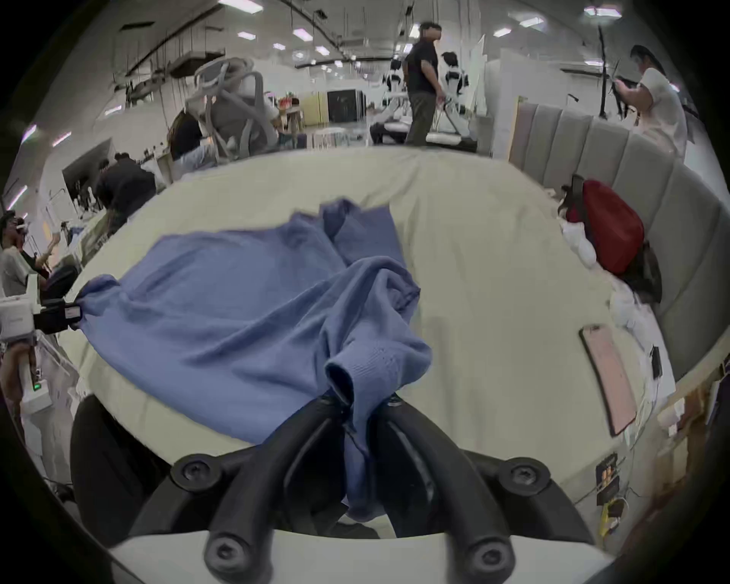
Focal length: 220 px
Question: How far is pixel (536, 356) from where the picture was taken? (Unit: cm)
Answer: about 18.6 centimetres

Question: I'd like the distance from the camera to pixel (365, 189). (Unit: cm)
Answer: about 46.7 centimetres

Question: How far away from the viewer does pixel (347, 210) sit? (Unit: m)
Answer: about 0.335 metres

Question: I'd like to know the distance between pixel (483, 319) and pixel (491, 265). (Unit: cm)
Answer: about 10.5 centimetres

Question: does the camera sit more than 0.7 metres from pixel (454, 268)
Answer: no

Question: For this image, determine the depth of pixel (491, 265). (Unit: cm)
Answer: about 28.2 centimetres

